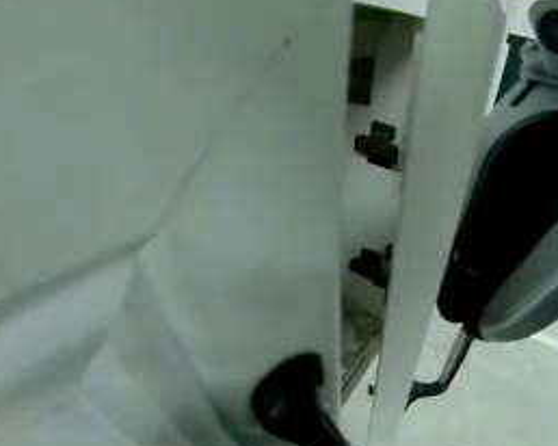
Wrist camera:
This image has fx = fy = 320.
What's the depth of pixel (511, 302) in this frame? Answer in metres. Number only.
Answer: 0.076
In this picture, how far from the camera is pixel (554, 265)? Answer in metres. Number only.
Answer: 0.070
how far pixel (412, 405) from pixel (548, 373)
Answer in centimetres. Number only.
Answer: 38.8
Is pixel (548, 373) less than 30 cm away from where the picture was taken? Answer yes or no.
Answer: no
